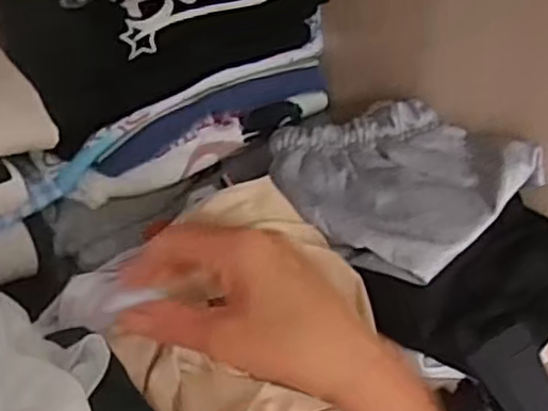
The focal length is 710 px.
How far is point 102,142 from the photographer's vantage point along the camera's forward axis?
22.17 inches

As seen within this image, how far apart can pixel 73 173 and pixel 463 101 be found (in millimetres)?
313

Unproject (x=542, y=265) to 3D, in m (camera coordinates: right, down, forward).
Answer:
(0.195, 0.044, 0.504)

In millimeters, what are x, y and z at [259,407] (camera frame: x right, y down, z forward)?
(-9, 123, 422)

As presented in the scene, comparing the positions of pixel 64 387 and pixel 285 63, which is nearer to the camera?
pixel 64 387

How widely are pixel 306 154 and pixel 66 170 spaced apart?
0.601ft

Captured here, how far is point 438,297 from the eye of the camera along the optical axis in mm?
464

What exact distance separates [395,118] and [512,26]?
11.1 cm

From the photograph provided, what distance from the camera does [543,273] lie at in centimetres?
50.1

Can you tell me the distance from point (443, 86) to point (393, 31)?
72 mm

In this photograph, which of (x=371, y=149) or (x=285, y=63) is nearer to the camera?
(x=371, y=149)

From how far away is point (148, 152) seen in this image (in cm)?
58.9

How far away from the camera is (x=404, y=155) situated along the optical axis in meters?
0.559

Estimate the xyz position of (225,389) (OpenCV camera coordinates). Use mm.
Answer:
(-30, 115, 434)

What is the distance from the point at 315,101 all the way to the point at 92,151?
22.9 cm

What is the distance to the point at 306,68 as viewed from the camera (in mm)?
673

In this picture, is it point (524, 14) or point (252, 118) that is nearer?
point (524, 14)

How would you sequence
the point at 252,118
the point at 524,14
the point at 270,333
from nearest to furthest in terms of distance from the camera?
the point at 270,333 < the point at 524,14 < the point at 252,118

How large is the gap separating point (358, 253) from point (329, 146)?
119 millimetres

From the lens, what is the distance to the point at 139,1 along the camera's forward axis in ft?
1.881

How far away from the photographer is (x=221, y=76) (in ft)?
2.045

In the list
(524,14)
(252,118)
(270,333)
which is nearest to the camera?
(270,333)

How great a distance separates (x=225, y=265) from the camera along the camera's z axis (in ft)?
1.108
